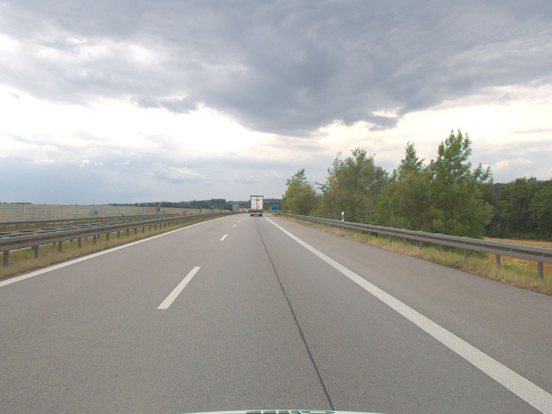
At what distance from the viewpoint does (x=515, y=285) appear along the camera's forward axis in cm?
1130

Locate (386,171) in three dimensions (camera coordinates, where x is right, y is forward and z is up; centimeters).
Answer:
(953, 4835, 291)

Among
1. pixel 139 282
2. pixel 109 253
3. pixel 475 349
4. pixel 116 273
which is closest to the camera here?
pixel 475 349

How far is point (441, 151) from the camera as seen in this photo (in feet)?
111

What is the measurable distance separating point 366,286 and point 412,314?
2.81 meters

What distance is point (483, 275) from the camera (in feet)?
42.7

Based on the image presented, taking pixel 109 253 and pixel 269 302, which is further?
pixel 109 253

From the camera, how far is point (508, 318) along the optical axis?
7.92 m

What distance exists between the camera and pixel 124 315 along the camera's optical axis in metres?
7.81

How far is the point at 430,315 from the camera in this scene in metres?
8.19

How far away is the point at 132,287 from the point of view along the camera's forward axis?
10.5 meters

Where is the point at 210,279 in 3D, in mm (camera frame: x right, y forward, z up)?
(-1380, 11649, -1460)

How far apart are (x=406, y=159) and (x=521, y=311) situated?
41.6 meters

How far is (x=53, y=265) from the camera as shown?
1414 centimetres

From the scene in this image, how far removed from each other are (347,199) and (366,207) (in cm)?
232

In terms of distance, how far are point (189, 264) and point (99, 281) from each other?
12.8 feet

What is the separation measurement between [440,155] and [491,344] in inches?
1137

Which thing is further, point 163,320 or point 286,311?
point 286,311

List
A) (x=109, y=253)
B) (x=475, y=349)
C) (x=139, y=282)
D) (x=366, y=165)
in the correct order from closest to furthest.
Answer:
(x=475, y=349)
(x=139, y=282)
(x=109, y=253)
(x=366, y=165)

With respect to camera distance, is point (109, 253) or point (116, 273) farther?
point (109, 253)

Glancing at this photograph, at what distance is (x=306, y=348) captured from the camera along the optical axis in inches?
239

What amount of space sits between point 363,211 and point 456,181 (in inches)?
406

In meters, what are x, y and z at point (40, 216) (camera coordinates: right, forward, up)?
(-23.63, 55.22, -0.90)
